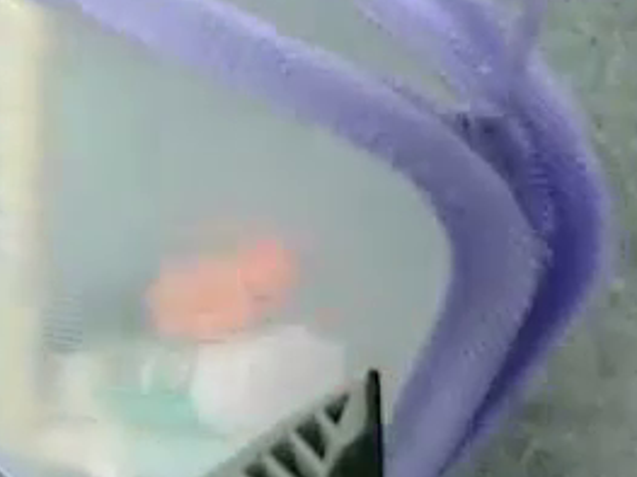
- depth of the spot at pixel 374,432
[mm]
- Around 116 mm.
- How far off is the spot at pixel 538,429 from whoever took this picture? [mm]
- Around 316 mm.
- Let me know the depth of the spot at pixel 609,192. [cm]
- Around 35.5 cm.
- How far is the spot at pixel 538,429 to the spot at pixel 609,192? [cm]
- Around 8.8 cm.
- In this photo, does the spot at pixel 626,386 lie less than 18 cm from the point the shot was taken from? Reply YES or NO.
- NO.
